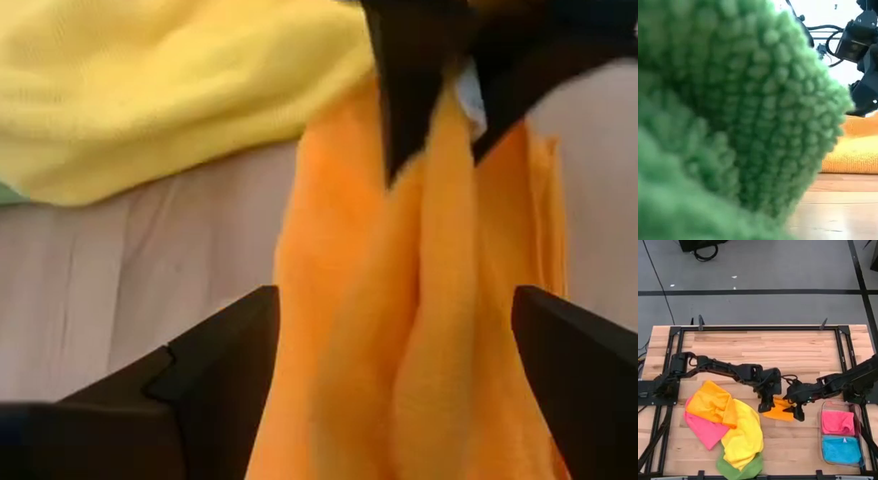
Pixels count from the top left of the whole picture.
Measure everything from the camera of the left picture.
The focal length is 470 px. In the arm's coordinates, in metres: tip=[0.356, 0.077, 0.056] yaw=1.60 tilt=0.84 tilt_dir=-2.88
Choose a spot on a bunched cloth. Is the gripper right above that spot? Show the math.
Bunched cloth: at (421, 323)
Where the gripper would land: (410, 309)
Gap right in the picture ≈ 0.003 m
Gap up in the picture ≈ -0.005 m
Picture right, in the arm's axes = (cos(yaw), sin(yaw)) = (cos(1.60), sin(1.60)) = (-0.029, 1.000)
Picture up, in the arm's axes = (-sin(yaw), cos(yaw)) = (-1.000, -0.029)
Move = gap right · picture right + gap up · picture up = 0.003 · (-0.029, 1.000) + (-0.005) · (-1.000, -0.029) = (0.005, 0.003) m
Goal = tip + move = (0.356, 0.077) + (0.005, 0.003) = (0.361, 0.080) m
Distance to move = √(0.005² + 0.003²) = 0.006 m
Lined up (within 0.02 m)? 0.006 < 0.02, so yes
